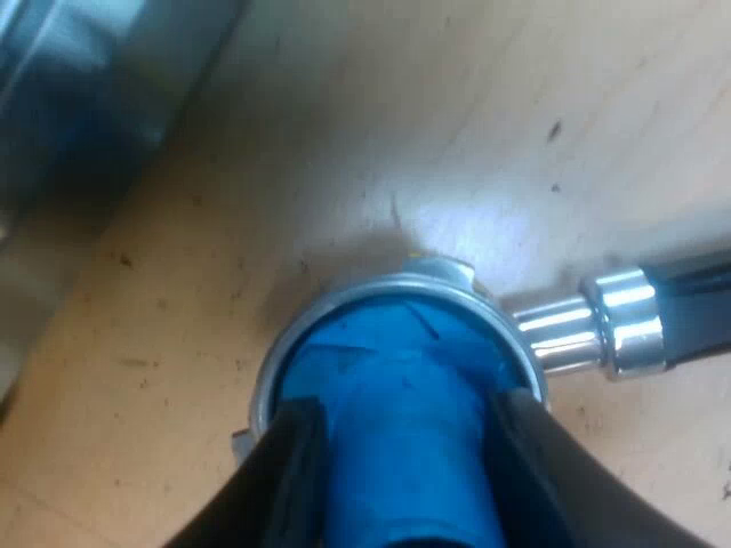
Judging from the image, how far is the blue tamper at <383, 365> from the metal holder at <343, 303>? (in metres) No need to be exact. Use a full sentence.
The actual distance between the blue tamper at <383, 365> and the metal holder at <343, 303> is close to 0.02 m.

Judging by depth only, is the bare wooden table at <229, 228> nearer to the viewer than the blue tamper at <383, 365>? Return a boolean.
False

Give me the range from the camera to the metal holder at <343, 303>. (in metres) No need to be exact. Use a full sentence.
The camera sees the metal holder at <343, 303> at a depth of 0.13 m.

